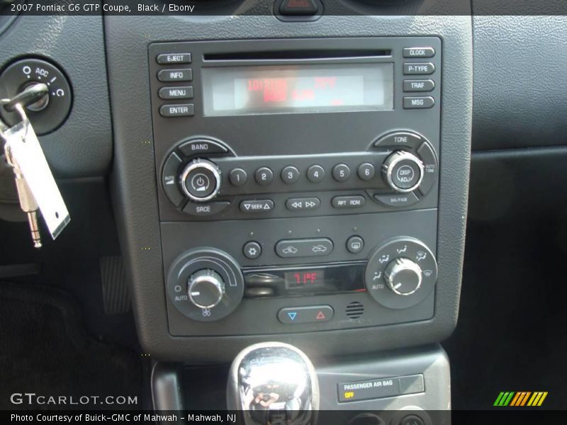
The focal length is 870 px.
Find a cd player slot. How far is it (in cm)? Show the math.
Location: (296, 54)
Edge pixels: (203, 56), (391, 53)
Apparent span = sqrt((391 - 203)^2 + (56 - 53)^2) = 188 px
Actual span ≈ 12.5 cm
Depth = focal length * actual span / apparent span = 870 * 12.5 / 188 = 57.8 cm
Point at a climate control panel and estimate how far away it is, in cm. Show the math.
Location: (300, 273)
Edge pixels: (166, 280), (436, 265)
Apparent span = sqrt((436 - 166)^2 + (280 - 265)^2) = 270 px
Actual span ≈ 18.6 cm
Depth = focal length * actual span / apparent span = 870 * 18.6 / 270 = 59.9 cm
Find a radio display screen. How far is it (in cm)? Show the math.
Location: (298, 88)
Edge pixels: (203, 91), (393, 86)
Apparent span = sqrt((393 - 203)^2 + (91 - 86)^2) = 190 px
Actual span ≈ 12.6 cm
Depth = focal length * actual span / apparent span = 870 * 12.6 / 190 = 57.7 cm
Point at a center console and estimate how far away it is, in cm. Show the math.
Location: (291, 180)
Edge pixels: (115, 166), (464, 194)
Apparent span = sqrt((464 - 115)^2 + (194 - 166)^2) = 350 px
Actual span ≈ 23.5 cm
Depth = focal length * actual span / apparent span = 870 * 23.5 / 350 = 58.4 cm
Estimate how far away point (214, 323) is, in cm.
59.8
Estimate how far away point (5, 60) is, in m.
0.560
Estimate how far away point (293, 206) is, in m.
0.582
